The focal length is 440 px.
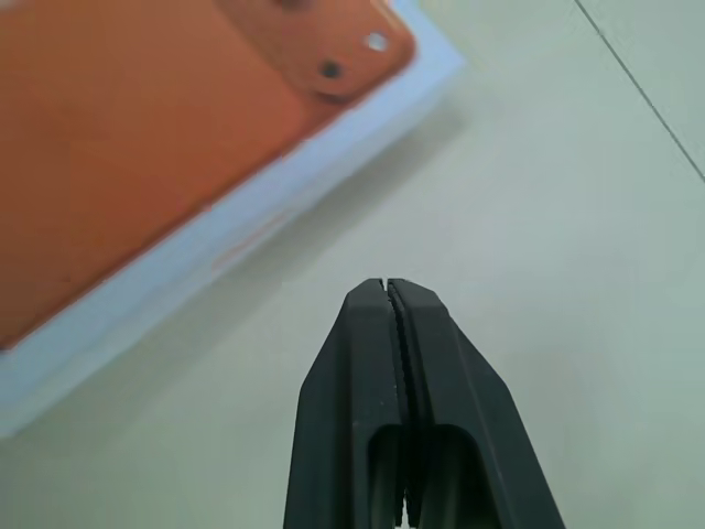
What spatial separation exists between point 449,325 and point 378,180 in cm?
10.8

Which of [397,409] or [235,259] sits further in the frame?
[235,259]

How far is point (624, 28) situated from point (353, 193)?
7.29 inches

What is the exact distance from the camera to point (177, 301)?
5.71 inches

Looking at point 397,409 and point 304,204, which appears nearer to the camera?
point 397,409

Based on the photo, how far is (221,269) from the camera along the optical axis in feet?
0.491

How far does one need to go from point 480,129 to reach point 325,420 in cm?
16.4

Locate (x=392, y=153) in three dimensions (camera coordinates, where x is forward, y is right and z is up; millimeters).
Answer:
(175, 18, 45)

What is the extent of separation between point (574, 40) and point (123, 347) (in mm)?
246

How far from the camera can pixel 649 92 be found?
22.4 centimetres

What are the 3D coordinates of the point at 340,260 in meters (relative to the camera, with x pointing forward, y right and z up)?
(0.164, -0.002, 0.001)

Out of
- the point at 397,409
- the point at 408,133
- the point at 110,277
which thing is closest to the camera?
the point at 397,409

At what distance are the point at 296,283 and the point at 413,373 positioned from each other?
9.7 cm

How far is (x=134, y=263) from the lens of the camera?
13.9 centimetres

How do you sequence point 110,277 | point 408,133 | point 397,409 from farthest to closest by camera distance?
point 408,133
point 110,277
point 397,409

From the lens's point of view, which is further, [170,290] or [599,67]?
[599,67]

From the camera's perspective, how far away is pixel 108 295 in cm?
13.7

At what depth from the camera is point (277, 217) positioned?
0.157 metres

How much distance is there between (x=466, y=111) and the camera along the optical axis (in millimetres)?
189

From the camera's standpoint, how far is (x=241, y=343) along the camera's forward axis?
14.9 cm

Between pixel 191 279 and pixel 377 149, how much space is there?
8.6 cm

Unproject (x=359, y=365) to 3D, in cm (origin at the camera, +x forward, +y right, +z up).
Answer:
(6.5, 0.2, -1.5)

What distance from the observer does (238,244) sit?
0.151 metres
